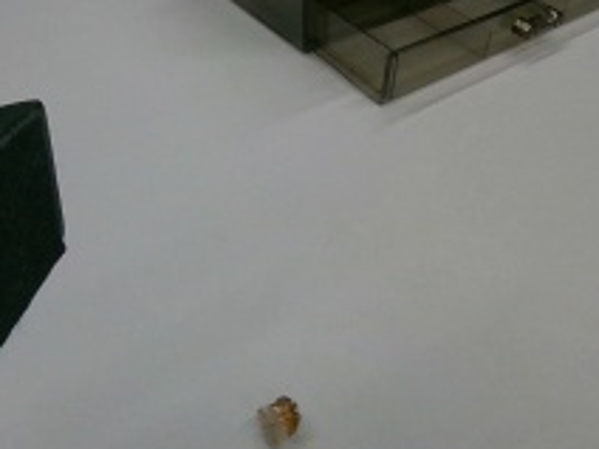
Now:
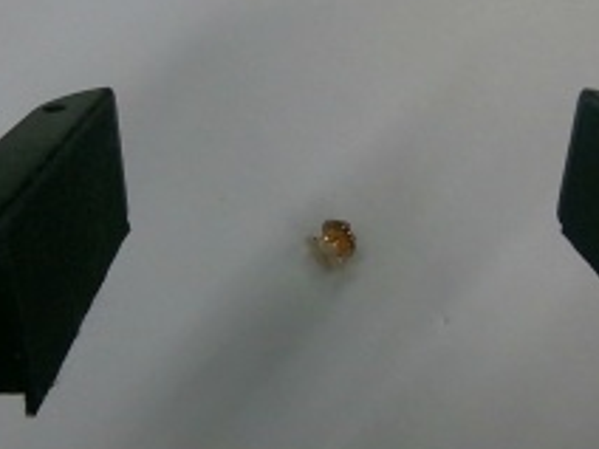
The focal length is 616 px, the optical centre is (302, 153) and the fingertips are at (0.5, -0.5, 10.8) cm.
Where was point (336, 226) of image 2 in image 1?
[285, 402]
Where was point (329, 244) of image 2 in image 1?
[276, 416]
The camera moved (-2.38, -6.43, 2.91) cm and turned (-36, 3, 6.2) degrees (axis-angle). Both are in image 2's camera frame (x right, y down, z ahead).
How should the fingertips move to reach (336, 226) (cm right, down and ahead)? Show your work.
In image 1: (285, 402)
Lens distortion: small
With the camera's turn undone = (285, 402) rotated by (36, -3, -6.2) degrees = (258, 2)
Shift in y = 2 − 226 = -224 px
Pixels from centre = 2 − 153 = -151 px
Depth = (focal length × move down − pixels from centre × move ahead) ÷ shift = (616 × (-6.43) − (-151) × 2.91) ÷ (-224) = (-3960.88 − (-439.41)) ÷ (-224) = -3521.47 ÷ (-224) = 15.7 cm
Right of the camera = (x − centre x) × depth ÷ focal length = (336 − 302) × 15.7 ÷ 616 = 0.9 cm
Down from the camera = (y − centre y) × depth ÷ focal length = (226 − 153) × 15.7 ÷ 616 = 1.9 cm
Offset = (right, down, depth) − fingertips = (0.9, 1.9, 15.7) − (0.5, -0.5, 10.8) = (0.4, 2.4, 4.9) cm
Would closing now pinch that exact spot? no
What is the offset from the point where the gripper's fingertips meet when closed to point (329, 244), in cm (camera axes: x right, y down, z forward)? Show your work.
In image 1: (276, 416)
Lens distortion: small
With the camera's turn undone = (276, 416) rotated by (36, -3, -6.2) degrees = (251, 16)
Shift in y = 16 − 244 = -228 px
Pixels from centre = 16 − 153 = -137 px
Depth = (focal length × move down − pixels from centre × move ahead) ÷ shift = (616 × (-6.43) − (-137) × 2.91) ÷ (-228) = (-3960.88 − (-398.67)) ÷ (-228) = -3562.21 ÷ (-228) = 15.6 cm
Right of the camera = (x − centre x) × depth ÷ focal length = (329 − 302) × 15.6 ÷ 616 = 0.7 cm
Down from the camera = (y − centre y) × depth ÷ focal length = (244 − 153) × 15.6 ÷ 616 = 2.3 cm
Offset = (right, down, depth) − fingertips = (0.7, 2.3, 15.6) − (0.5, -0.5, 10.8) = (0.2, 2.8, 4.8) cm
Would closing now pinch that exact spot? no
